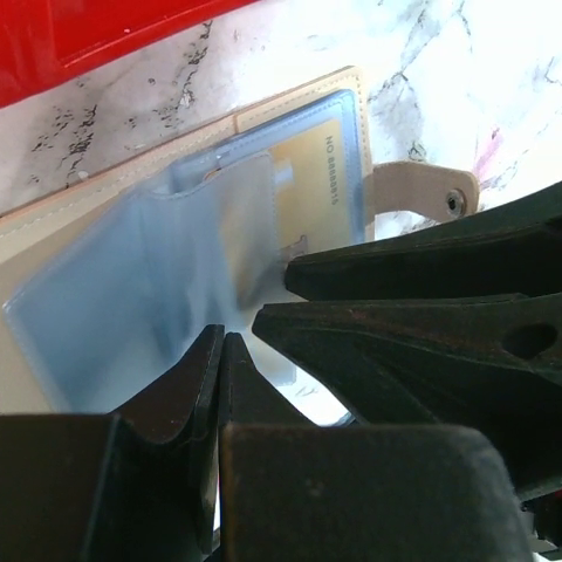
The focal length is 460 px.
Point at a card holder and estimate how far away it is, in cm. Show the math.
Pixel: (175, 262)
Edges: (25, 357), (273, 208)
Span in pixels = sqrt((273 - 25)^2 + (357 - 208)^2) = 289 px
Actual span ≈ 8.8 cm
Depth = focal length * actual span / span in pixels = 460 * 8.8 / 289 = 14.0 cm
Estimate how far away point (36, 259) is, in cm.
11.8
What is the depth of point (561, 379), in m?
0.083
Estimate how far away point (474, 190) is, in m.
0.146
